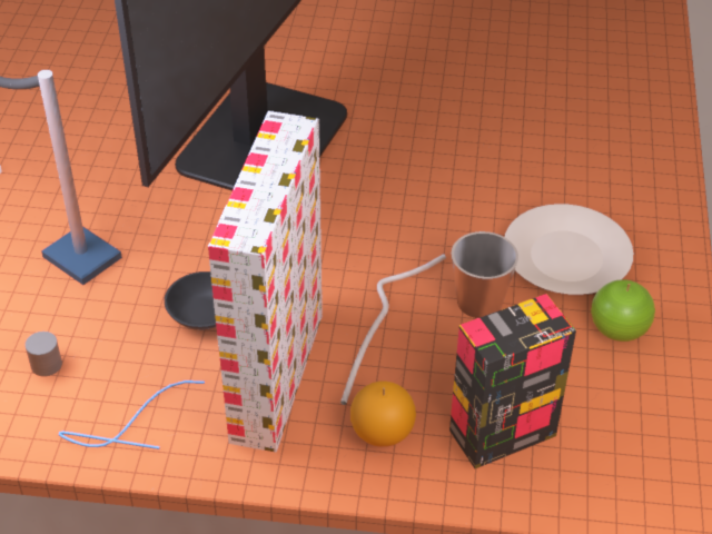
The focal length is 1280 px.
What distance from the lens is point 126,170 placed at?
5.549 feet

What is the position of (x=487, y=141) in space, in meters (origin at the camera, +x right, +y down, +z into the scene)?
(0.180, -0.171, 1.740)

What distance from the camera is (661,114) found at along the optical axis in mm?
1786

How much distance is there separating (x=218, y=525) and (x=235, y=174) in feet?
2.993

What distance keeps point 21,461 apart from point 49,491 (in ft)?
0.145

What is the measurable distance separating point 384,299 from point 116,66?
0.602 meters

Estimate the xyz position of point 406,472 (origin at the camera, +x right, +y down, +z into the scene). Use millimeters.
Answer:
(54, 217, 1352)

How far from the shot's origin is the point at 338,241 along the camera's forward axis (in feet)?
5.245

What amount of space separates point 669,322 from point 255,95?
606 mm

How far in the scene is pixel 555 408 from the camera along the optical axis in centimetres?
134.6

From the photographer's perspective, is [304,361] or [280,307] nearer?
[280,307]

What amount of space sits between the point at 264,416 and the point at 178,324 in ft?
0.729

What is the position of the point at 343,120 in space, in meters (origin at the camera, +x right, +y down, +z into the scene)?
(-0.018, -0.201, 1.757)

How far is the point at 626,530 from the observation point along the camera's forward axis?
4.269 ft

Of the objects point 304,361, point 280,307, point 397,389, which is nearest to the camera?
point 280,307

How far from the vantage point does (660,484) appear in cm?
134.1

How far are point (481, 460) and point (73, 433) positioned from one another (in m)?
0.436

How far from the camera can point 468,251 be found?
4.946 feet

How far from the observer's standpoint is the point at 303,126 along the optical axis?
129.1 cm

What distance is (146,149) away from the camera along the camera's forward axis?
55.55 inches

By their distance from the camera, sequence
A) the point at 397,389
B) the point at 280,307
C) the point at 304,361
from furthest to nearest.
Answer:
1. the point at 304,361
2. the point at 397,389
3. the point at 280,307
